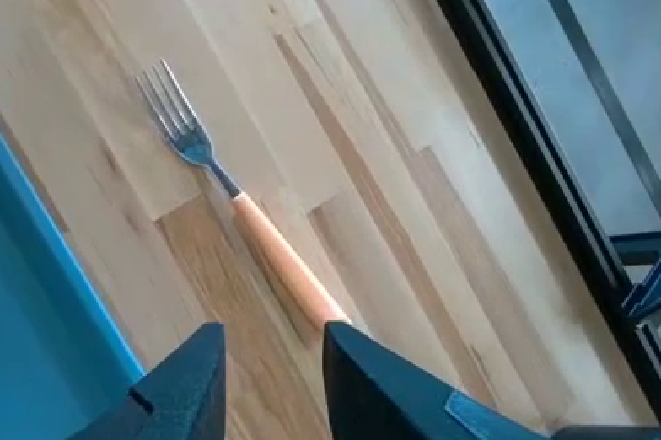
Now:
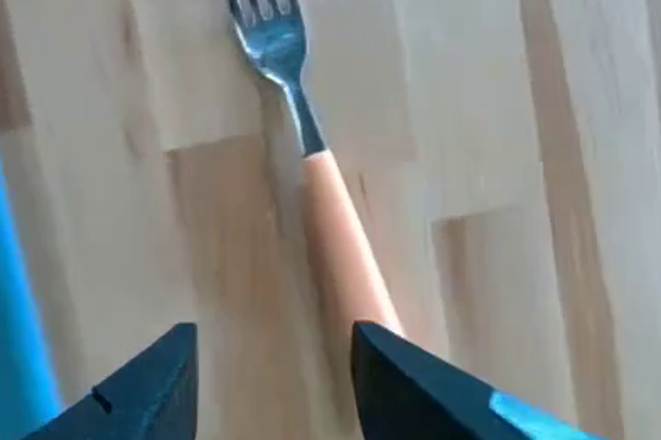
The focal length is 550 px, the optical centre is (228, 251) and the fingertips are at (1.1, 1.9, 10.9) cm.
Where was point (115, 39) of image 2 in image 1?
[103, 165]
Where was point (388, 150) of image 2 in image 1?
[271, 184]
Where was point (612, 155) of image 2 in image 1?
[373, 152]
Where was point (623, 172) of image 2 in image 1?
[381, 160]
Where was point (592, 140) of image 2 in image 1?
[361, 147]
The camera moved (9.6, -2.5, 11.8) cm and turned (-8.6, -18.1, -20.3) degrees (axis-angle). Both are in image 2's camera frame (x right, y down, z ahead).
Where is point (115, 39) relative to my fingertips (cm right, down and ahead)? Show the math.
Match in image 1: (103, 165)
Lens distortion: small
With the camera's turn undone = (103, 165) rotated by (8.6, 18.1, 20.3) degrees = (328, 72)
Disparity in x = 328 - 115 = 213 px
Pixels from centre = 328 - 228 = 100 px
Depth = (focal length · move right - pixels from centre · move ahead) / disparity = (550 · 9.6 - 100 · 11.8) / 213 = (5280 - 1180) / 213 = 4100 / 213 = 19.2 cm
Right of the camera = (x - centre x) · depth / focal length = (115 - 228) · 19.2 / 550 = -3.9 cm
Down from the camera = (y - centre y) · depth / focal length = (39 - 251) · 19.2 / 550 = -7.4 cm
Offset = (right, down, depth) - fingertips = (-3.9, -7.4, 19.2) - (1.1, 1.9, 10.9) = (-5.0, -9.3, 8.3) cm
Would closing now pinch that exact spot? no
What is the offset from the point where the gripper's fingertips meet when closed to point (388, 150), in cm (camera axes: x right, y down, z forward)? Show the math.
Match in image 1: (271, 184)
Lens distortion: small
With the camera's turn undone = (271, 184) rotated by (8.6, 18.1, 20.3) degrees = (497, 144)
Disparity in x = 497 - 388 = 109 px
Pixels from centre = 497 - 228 = 269 px
Depth = (focal length · move right - pixels from centre · move ahead) / disparity = (550 · 9.6 - 269 · 11.8) / 109 = (5280 - 3174.2) / 109 = 2105.8 / 109 = 19.3 cm
Right of the camera = (x - centre x) · depth / focal length = (388 - 228) · 19.3 / 550 = 5.6 cm
Down from the camera = (y - centre y) · depth / focal length = (150 - 251) · 19.3 / 550 = -3.5 cm
Offset = (right, down, depth) - fingertips = (5.6, -3.5, 19.3) - (1.1, 1.9, 10.9) = (4.5, -5.4, 8.4) cm
Would closing now pinch that exact spot? no
